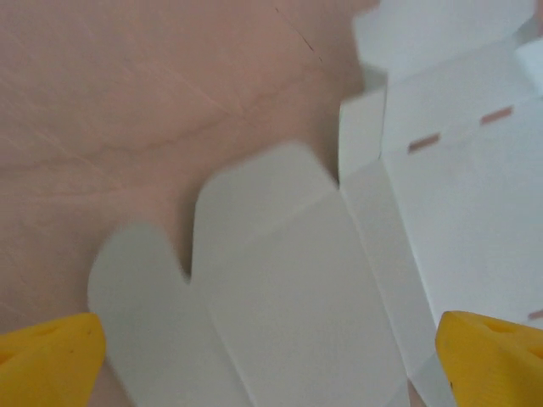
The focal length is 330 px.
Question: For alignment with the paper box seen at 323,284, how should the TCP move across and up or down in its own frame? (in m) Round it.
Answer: Shift 0.03 metres right and 0.05 metres down.

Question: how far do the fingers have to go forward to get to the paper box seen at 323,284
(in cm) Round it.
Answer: 8 centimetres from the fingertips.

